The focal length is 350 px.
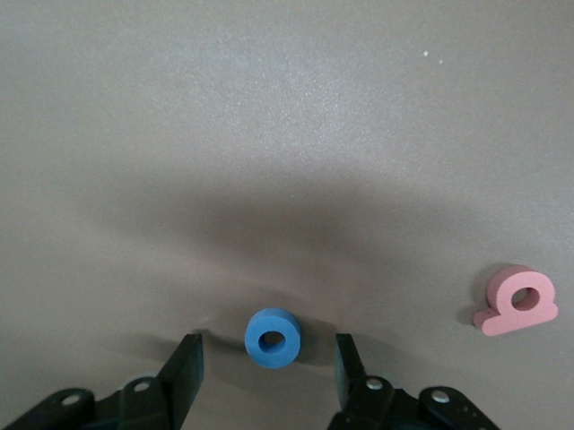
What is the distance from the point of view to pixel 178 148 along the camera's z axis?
0.145 meters

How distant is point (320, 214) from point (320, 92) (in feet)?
0.164

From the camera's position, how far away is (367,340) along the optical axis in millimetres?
159

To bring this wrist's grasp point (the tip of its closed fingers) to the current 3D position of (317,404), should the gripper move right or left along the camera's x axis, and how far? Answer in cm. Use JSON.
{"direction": "right", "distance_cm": 2.4}

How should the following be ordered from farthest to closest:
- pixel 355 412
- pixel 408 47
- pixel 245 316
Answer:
pixel 245 316
pixel 408 47
pixel 355 412

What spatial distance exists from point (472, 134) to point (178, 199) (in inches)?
4.96

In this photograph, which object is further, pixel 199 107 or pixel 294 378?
pixel 294 378

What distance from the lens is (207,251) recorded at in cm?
15.2

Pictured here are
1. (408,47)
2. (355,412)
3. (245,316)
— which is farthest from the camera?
(245,316)

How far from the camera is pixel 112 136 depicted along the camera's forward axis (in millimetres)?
145

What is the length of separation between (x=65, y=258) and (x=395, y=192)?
0.147m

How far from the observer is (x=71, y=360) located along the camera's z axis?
162mm

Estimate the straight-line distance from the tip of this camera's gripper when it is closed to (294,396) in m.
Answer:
0.026

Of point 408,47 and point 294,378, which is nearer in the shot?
point 408,47

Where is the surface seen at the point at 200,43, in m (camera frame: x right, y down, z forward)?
(-0.036, -0.070, 0.138)

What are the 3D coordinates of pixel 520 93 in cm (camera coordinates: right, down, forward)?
(9.3, -5.1, 13.9)

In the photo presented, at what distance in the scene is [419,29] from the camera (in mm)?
136

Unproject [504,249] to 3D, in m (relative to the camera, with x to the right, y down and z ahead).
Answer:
(0.094, 0.013, 0.150)

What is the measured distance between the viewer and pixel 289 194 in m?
0.148

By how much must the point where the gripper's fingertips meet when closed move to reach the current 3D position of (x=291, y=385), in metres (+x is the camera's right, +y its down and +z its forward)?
(0.011, 0.017, -0.001)

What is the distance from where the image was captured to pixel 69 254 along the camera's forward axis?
0.154 meters

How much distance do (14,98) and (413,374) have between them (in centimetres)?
21.2

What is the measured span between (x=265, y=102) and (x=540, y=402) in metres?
0.187

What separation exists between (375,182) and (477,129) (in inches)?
1.83

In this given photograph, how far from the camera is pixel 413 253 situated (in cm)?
15.1

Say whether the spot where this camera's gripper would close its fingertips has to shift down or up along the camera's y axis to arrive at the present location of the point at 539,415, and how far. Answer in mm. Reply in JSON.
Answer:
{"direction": "down", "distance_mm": 31}
